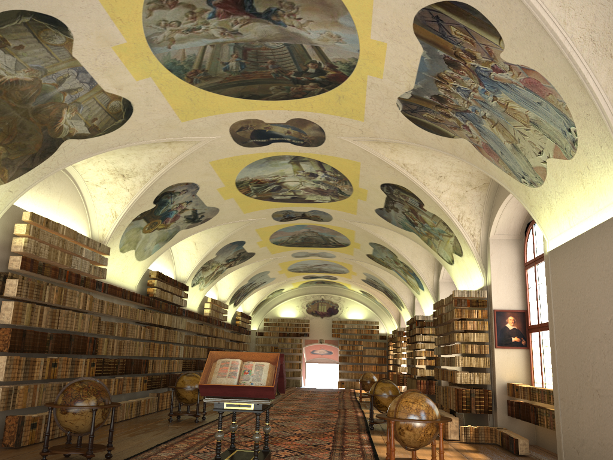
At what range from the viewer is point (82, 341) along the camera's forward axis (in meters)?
13.6

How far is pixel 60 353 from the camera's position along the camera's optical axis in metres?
12.6

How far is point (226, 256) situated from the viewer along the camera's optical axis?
24540 mm

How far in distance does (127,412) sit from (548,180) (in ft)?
42.2

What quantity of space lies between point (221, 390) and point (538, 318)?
322 inches

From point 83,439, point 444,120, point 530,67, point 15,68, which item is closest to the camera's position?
point 530,67

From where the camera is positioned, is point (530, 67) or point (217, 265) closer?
point (530, 67)

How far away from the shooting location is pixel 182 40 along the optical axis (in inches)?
375

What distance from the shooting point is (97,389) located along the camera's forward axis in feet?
30.9

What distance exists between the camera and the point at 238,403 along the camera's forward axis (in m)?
8.85

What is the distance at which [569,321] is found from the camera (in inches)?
353

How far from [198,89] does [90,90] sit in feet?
7.03

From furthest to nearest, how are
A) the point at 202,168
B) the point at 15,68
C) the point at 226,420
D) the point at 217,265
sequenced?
1. the point at 217,265
2. the point at 226,420
3. the point at 202,168
4. the point at 15,68

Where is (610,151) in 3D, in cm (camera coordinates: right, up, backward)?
(412, 120, -720)

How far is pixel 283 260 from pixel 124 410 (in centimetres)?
1555

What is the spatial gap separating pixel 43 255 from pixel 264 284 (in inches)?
901

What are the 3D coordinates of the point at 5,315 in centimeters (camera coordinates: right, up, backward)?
(-618, -153, -1089)

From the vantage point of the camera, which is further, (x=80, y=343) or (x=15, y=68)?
(x=80, y=343)

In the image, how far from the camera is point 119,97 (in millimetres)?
10719

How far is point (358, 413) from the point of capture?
19.5 metres

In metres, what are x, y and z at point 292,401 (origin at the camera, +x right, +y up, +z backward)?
(-0.64, -7.33, -24.19)

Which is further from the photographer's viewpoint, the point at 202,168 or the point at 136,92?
the point at 202,168

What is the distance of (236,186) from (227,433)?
7.63 m
